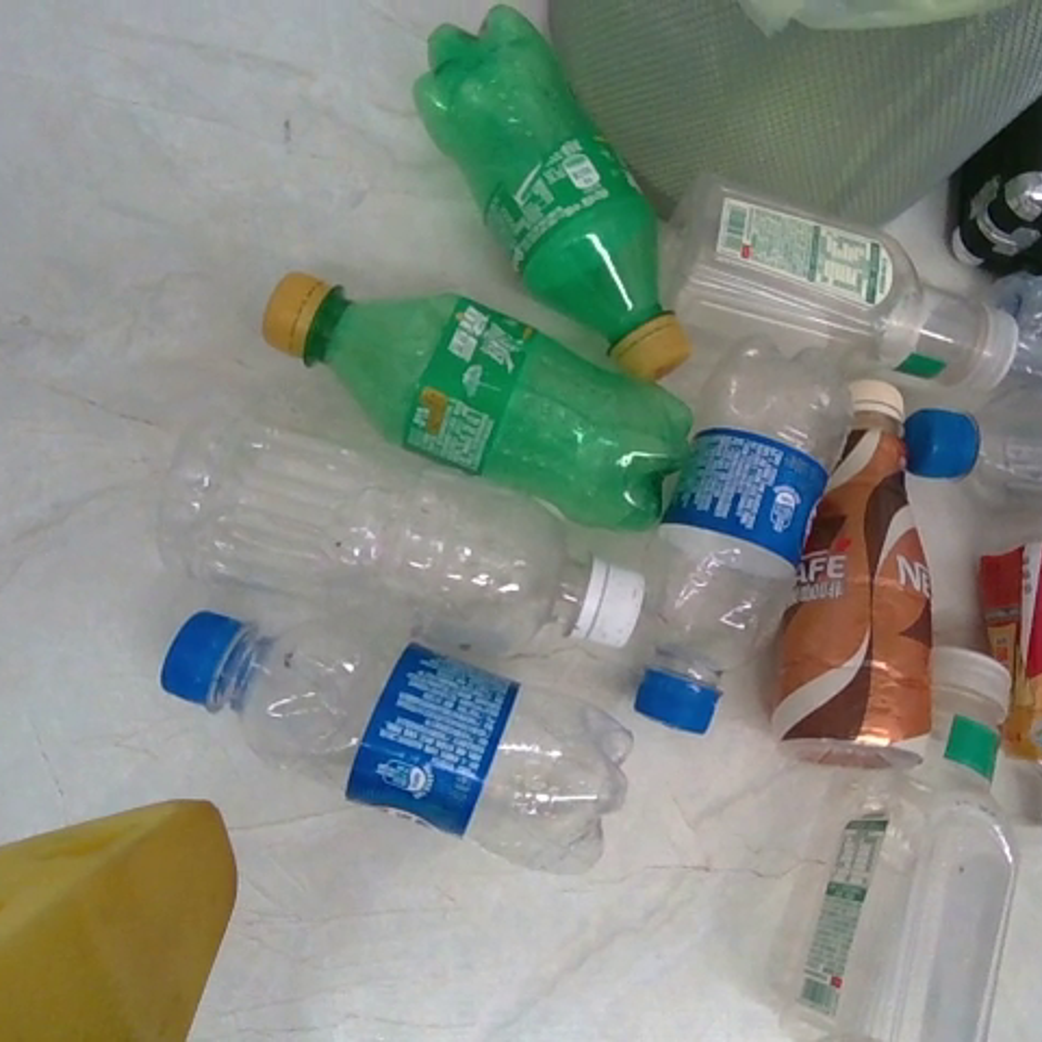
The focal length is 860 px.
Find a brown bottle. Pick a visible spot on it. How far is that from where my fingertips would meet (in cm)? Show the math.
Where the fingertips would meet: pixel (657, 846), depth ≈ 9.3 cm
Brown bottle: pixel (852, 700), depth ≈ 30.8 cm
Forward = object depth - fingertip depth = 30.8 - 9.3 = 21.5 cm
Right of the fingertips ≈ 7.2 cm
Down from the fingertips ≈ 2.8 cm
Straight-line distance = sqrt(forward^2 + right^2 + down^2) = sqrt(21.5^2 + 7.2^2 + 2.8^2) = 22.8 cm
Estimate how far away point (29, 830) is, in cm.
28.5
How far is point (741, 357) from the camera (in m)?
0.342
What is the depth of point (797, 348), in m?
0.358
